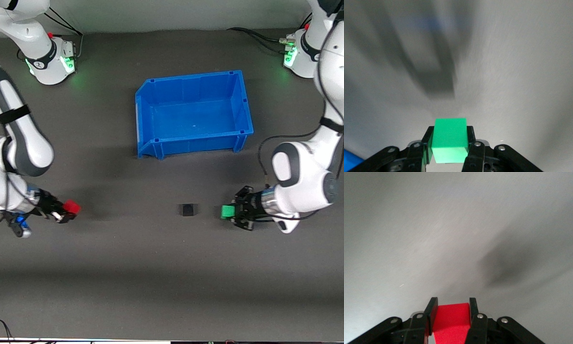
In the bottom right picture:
Between the spot at pixel 385,210 and the red cube at 450,320, which is at greater depth? Return JSON. -> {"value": "spot at pixel 385,210"}
what is distance between the spot at pixel 463,323 and the spot at pixel 387,244
(Unit: mm) Return JSON. -> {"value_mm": 185}
Tell me the distance between the camera and the spot at pixel 393,230. (Unit: mm) Return JSON. -> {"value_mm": 223}
Is the spot at pixel 408,207 at a shallower depth than the spot at pixel 411,283? Return JSON. -> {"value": true}
Depth estimate for the spot at pixel 549,272, please. (Unit: mm) Return JSON. -> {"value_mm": 190}
What's the as-the-crow-flies distance from the spot at pixel 393,230 to the red cube at 450,320? (Unit: mm) Return JSON. -> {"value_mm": 171}
Does the gap between the lens and the spot at pixel 387,244 exceed 520mm? Return JSON. -> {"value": false}
